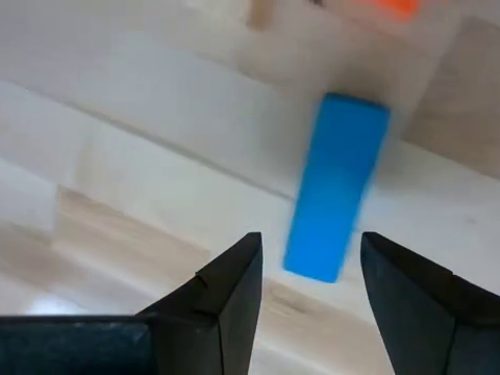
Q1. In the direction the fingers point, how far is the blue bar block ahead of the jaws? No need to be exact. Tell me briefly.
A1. About 2 centimeters.

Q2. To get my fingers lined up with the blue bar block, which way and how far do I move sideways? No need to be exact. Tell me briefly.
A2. Something like 1 centimeter right.

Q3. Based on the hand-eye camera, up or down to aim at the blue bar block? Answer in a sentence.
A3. It's up.

